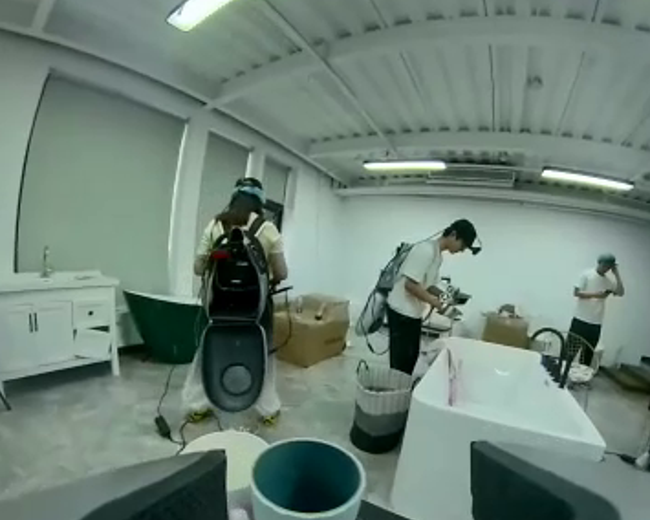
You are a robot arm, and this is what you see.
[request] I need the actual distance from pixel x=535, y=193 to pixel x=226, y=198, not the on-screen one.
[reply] 4.47 m
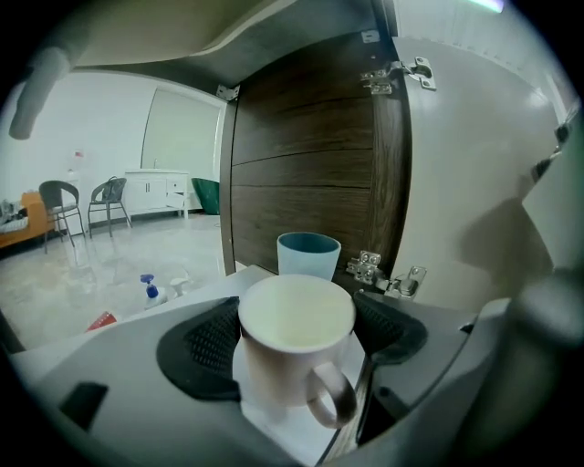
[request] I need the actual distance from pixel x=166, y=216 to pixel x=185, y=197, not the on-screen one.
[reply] 0.53 m
